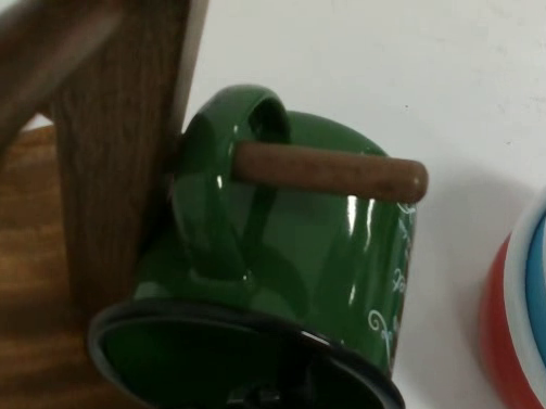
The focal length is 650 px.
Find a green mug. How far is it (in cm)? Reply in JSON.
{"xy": [315, 263], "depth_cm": 16.5}
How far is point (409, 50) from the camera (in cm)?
37.8
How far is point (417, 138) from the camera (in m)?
0.36
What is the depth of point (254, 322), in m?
0.15
